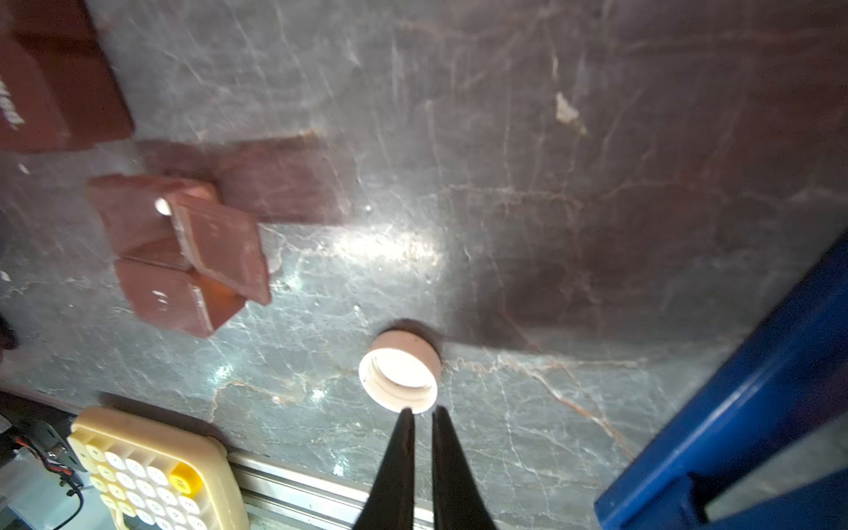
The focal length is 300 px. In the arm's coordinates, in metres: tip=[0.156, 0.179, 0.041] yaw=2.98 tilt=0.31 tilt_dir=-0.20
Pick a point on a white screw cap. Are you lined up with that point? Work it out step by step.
White screw cap: pixel (399, 376)
Where the gripper would land: (435, 368)
Error right in the picture ≈ -0.017 m
Error up in the picture ≈ -0.013 m
Picture right, in the arm's axes = (cos(yaw), sin(yaw)) = (cos(2.98), sin(2.98)) = (-0.987, 0.161)
Picture up, in the arm's axes = (-sin(yaw), cos(yaw)) = (-0.161, -0.987)
Move = error right × picture right + error up × picture up = -0.017 × (-0.987, 0.161) + (-0.013) × (-0.161, -0.987) = (0.019, 0.010) m
Goal = tip + move = (0.156, 0.179) + (0.019, 0.010) = (0.175, 0.189) m
Distance to move = √(0.019² + 0.010²) = 0.021 m
Lined up (within 0.02 m)? 0.021 ≥ 0.02, so no
